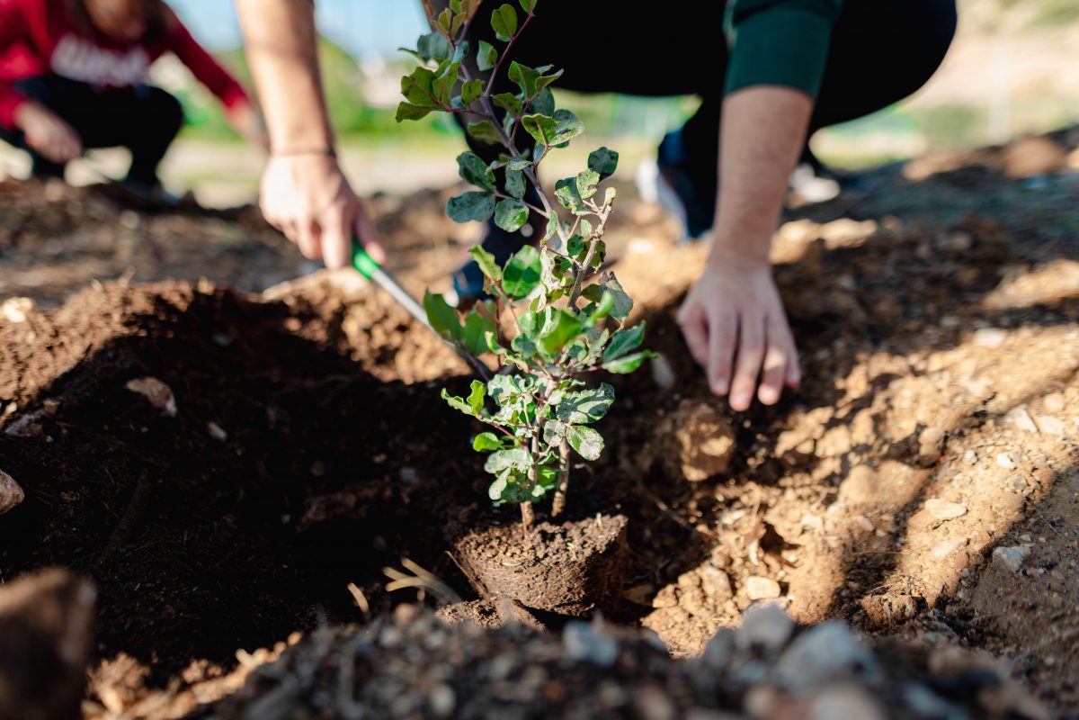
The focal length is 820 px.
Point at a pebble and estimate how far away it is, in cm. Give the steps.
Pixel: (824, 658)
Edges: (776, 665), (870, 652)
Size in the image = √((870 − 776)² + (665 − 652)²) = 95 px
Actual size ≈ 5.0 cm
Distance = focal length × actual size / size in the image = 820 × 5.0 / 95 = 43.2 cm
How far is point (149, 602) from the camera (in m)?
0.603
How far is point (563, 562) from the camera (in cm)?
63.1
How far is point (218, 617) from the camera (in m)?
0.616
